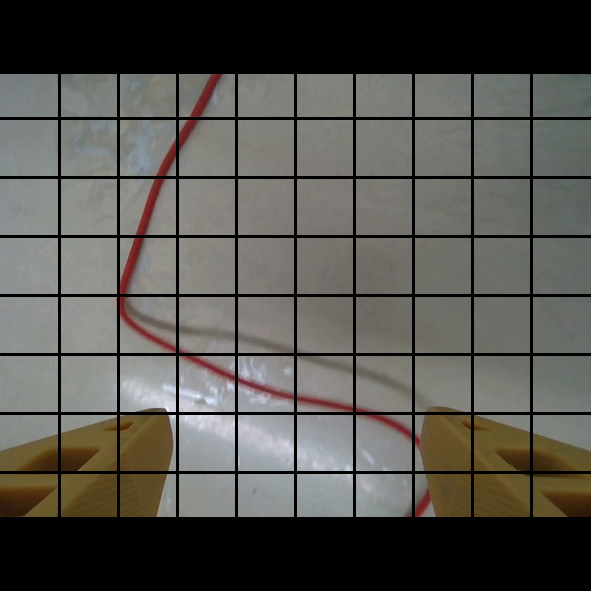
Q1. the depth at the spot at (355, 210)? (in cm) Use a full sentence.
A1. In this image, the depth of the spot at (355, 210) is roughly 14.6 cm.

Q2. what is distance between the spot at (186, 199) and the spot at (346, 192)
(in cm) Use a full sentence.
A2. A straight line from the spot at (186, 199) to the spot at (346, 192) would be 6.9 cm long.

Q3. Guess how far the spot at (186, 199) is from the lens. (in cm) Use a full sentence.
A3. The estimated depth of the spot at (186, 199) from the camera is 15.8 cm.

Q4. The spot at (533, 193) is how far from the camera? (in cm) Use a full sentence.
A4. The distance between the camera and the spot at (533, 193) comes out to 13.5 cm.

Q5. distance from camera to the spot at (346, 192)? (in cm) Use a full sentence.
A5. The range from the camera to the spot at (346, 192) is 14.7 cm.

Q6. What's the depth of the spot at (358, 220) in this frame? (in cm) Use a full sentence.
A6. Measured from the camera, the spot at (358, 220) is 14.6 cm away.

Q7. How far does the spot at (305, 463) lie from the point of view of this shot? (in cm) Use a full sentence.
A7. From the lens, the spot at (305, 463) is about 15.6 cm away.

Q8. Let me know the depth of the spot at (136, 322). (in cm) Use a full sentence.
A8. The estimated depth of the spot at (136, 322) from the camera is 16.5 cm.

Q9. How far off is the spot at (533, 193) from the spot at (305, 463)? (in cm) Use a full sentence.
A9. Measured point to point, the spot at (305, 463) and the spot at (533, 193) are 14.1 cm apart.

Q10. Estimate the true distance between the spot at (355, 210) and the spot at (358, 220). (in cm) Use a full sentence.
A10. A string stretched from the spot at (355, 210) to the spot at (358, 220) would measure 0.4 cm.

